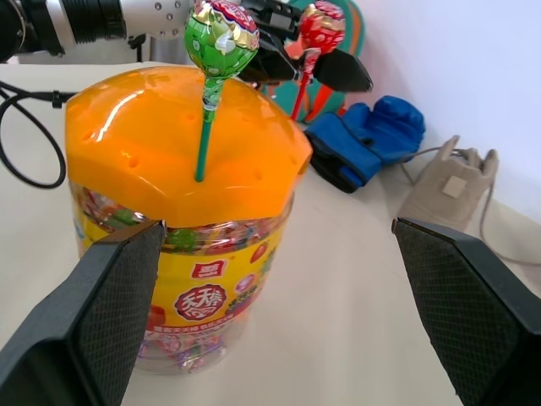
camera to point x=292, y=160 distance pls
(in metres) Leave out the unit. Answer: 0.185
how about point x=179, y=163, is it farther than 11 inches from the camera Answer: No.
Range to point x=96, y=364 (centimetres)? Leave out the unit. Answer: 6.0
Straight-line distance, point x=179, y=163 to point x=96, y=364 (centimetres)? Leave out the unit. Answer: 10.1
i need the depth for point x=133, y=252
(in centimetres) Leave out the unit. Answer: 7.9
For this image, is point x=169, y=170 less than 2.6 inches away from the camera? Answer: No.
